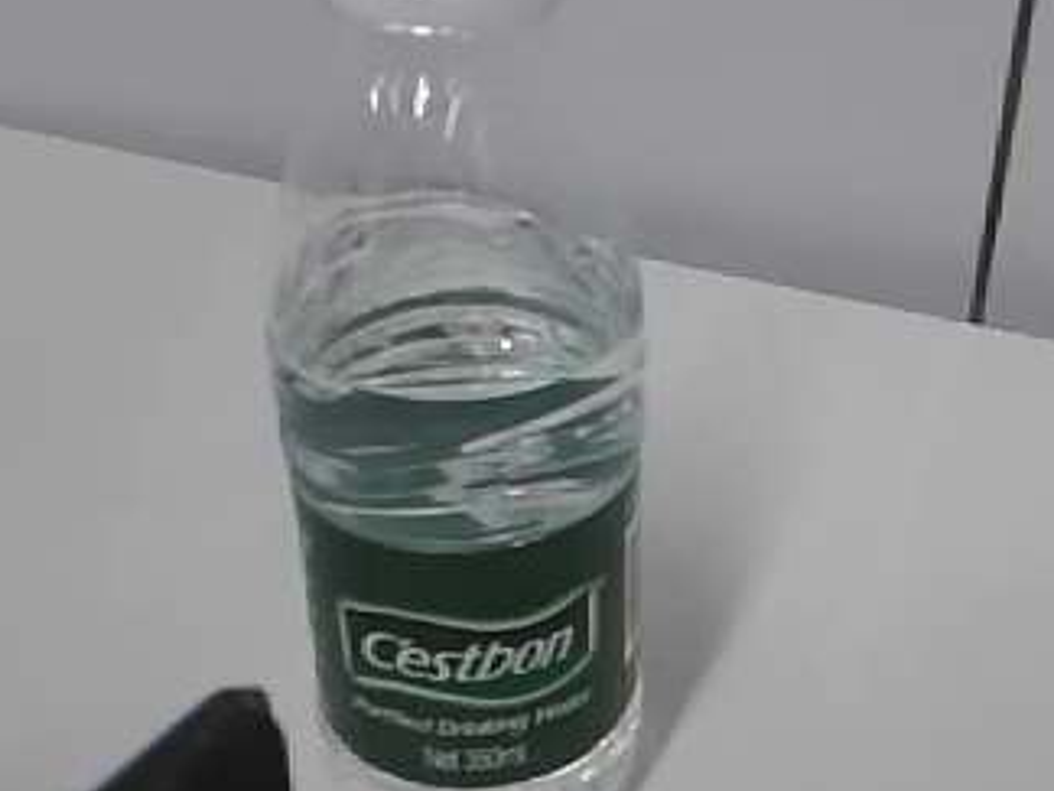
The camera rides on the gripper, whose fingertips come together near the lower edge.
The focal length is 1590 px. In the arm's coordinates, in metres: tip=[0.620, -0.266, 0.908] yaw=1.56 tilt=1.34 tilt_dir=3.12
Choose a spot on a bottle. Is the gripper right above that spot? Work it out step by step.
Bottle: pixel (463, 561)
Going straight down, the gripper lands: below the image
Gap right in the image ≈ -0.033 m
Gap up in the image ≈ 0.112 m
Image right, in the arm's axes = (cos(yaw), sin(yaw)) = (cos(1.56), sin(1.56)) = (0.011, 1.000)
Image up, in the arm's axes = (-sin(yaw), cos(yaw)) = (-1.000, 0.011)
Move = gap right × image right + gap up × image up = -0.033 × (0.011, 1.000) + 0.112 × (-1.000, 0.011) = (-0.112, -0.032) m
New position = tip + move = (0.620, -0.266) + (-0.112, -0.032) = (0.508, -0.298) m
Length of the move = √((-0.112)² + (-0.032)²) = 0.116 m
Lined up (within 0.02 m)? 0.116 ≥ 0.02, so no
